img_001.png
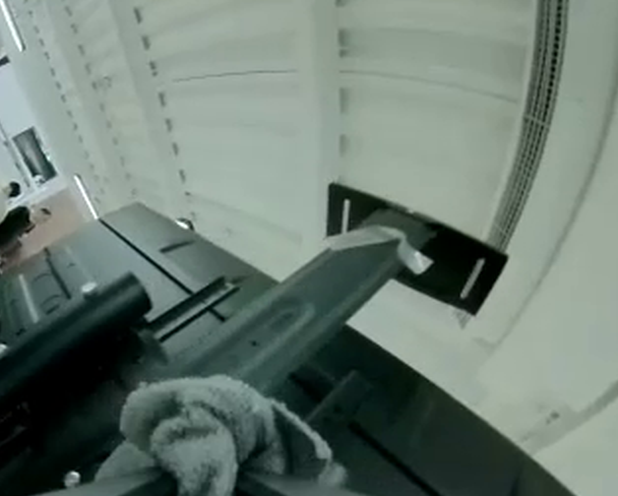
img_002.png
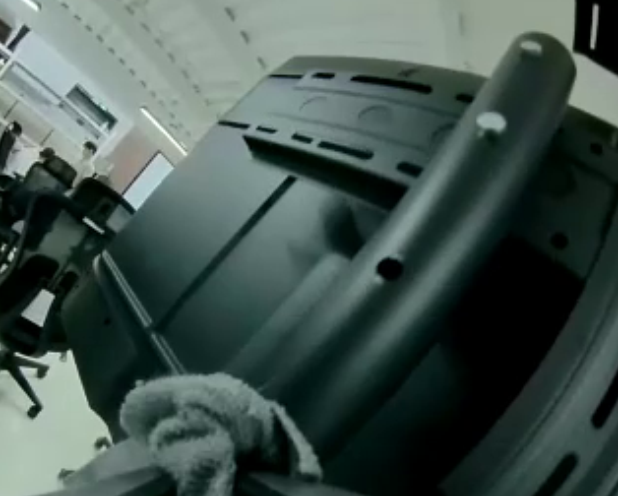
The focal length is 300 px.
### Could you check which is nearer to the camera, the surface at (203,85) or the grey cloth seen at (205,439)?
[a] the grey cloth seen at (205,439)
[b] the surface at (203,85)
[a]

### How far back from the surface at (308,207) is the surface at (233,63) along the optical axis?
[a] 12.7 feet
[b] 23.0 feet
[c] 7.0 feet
[c]

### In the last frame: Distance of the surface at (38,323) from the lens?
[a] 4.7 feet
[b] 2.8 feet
[b]

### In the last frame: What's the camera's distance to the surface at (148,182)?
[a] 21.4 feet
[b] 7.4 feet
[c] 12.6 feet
[b]

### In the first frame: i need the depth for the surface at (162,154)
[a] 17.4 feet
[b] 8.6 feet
[b]

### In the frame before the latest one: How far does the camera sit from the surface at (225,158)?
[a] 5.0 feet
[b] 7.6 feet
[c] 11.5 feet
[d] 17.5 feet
[b]

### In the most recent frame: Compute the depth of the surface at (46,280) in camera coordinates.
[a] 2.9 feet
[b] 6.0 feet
[a]

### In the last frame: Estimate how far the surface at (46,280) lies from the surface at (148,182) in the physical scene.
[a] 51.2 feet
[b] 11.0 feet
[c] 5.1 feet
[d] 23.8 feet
[c]

